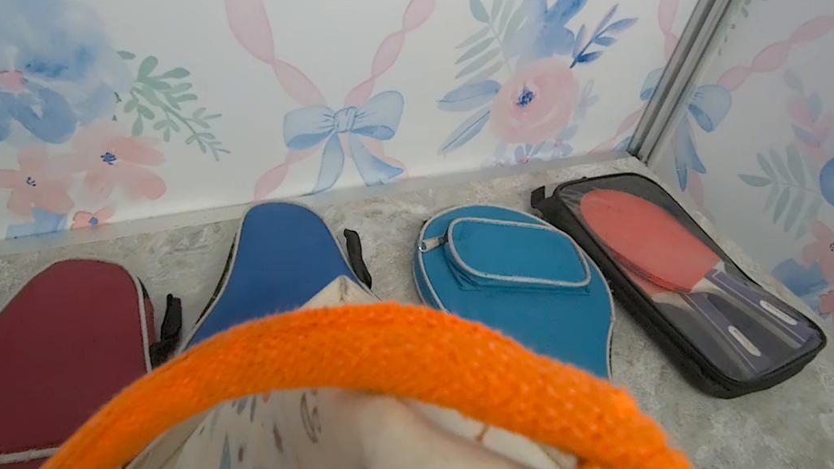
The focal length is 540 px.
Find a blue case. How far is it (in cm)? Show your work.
Pixel: (501, 269)
Edges: (420, 234), (612, 317)
Apparent size = sqrt((612 - 420)**2 + (317 - 234)**2) = 209 px
Physical size ~ 19.5 cm
Distance from the camera = focal length * physical size / apparent size = 540 * 19.5 / 209 = 50.4 cm
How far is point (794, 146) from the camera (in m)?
0.67
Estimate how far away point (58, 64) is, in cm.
44.5
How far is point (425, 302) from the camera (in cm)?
51.3
